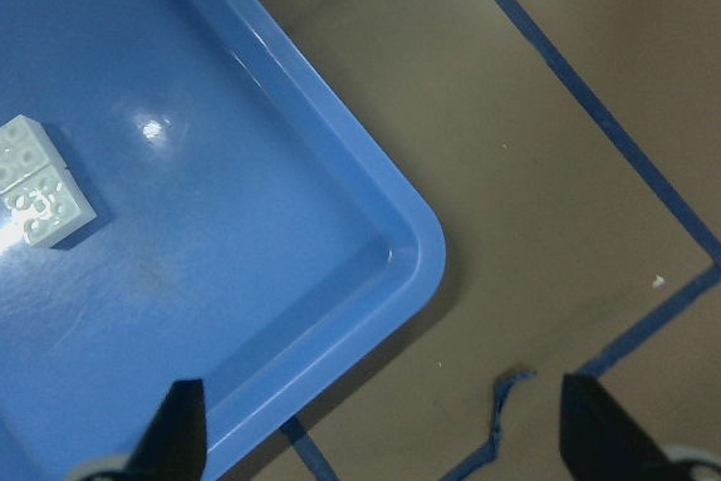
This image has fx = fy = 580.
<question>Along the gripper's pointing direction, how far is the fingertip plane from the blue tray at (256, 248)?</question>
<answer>approximately 160 mm</answer>
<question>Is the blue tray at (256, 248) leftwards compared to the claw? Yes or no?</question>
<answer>yes</answer>
